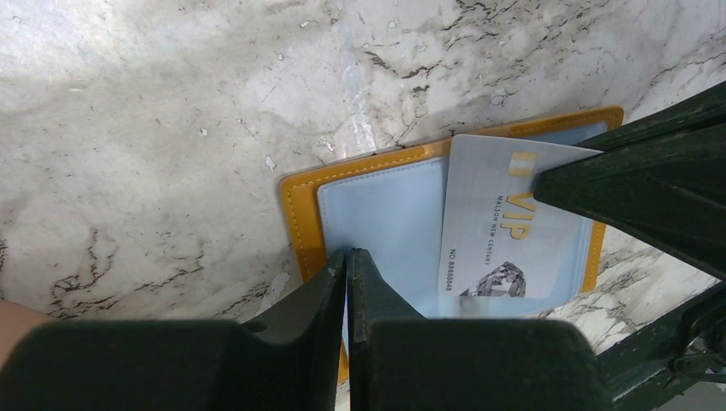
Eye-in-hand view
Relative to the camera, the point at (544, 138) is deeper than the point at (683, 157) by 6.6 centimetres.
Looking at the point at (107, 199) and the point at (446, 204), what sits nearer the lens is the point at (107, 199).
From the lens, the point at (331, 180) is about 14.1 centimetres away.
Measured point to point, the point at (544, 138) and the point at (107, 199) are 17.6 centimetres apart.
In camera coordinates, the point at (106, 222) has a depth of 11.8 centimetres.
